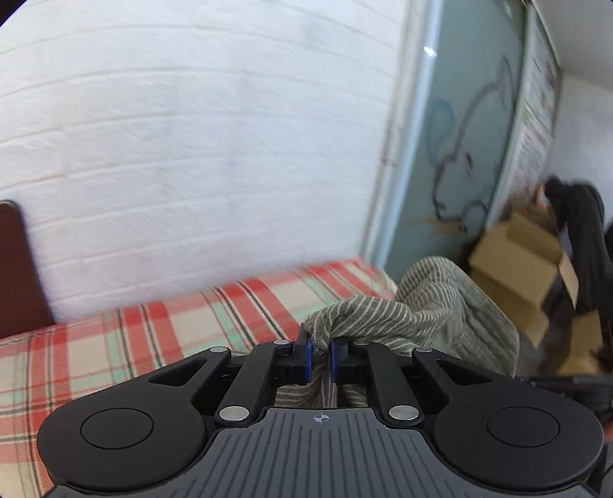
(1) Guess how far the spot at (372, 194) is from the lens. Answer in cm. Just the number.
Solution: 72.3
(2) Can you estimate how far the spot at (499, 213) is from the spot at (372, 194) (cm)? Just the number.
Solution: 97.6
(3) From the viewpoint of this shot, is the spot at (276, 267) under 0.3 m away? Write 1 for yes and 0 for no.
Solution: 0
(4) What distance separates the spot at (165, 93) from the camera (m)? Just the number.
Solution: 0.361
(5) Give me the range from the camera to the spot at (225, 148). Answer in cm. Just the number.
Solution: 46.5
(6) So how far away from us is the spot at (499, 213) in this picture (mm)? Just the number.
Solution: 1254
